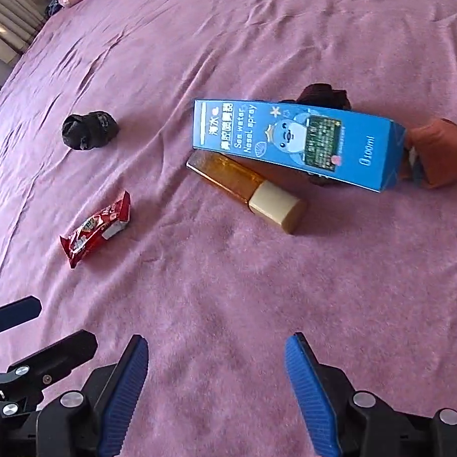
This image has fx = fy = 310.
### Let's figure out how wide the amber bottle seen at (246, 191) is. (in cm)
approximately 2.8 centimetres

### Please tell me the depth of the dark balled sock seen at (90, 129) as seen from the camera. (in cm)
approximately 35.9 centimetres

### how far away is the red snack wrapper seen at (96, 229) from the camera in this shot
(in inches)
approximately 12.9 inches

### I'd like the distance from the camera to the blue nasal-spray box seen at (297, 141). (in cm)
approximately 19.5 centimetres

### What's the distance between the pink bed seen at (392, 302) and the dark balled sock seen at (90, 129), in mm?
approximately 394 millimetres

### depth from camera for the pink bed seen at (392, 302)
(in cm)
approximately 19.7 centimetres

